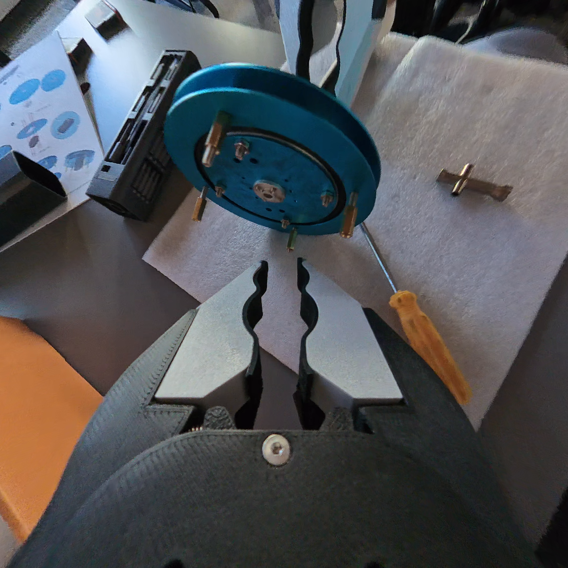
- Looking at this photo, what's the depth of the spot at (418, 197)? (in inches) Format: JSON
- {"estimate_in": 7.2}
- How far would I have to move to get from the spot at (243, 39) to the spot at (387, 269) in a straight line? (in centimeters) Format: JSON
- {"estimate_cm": 32.0}
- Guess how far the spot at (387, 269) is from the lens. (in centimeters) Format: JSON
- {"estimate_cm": 16.9}
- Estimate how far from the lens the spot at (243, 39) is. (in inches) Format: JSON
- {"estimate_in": 11.0}
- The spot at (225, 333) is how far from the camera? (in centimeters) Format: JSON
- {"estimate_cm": 8.4}
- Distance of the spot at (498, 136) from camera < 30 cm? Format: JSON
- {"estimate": true}
